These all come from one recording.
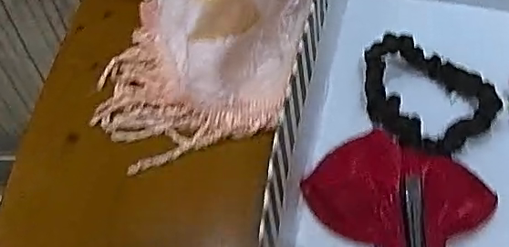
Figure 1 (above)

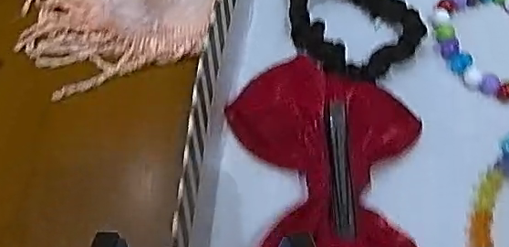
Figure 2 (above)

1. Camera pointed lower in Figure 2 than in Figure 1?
yes
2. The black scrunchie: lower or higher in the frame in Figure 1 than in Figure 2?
lower
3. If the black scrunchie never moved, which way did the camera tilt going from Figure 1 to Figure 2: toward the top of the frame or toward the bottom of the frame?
toward the bottom of the frame
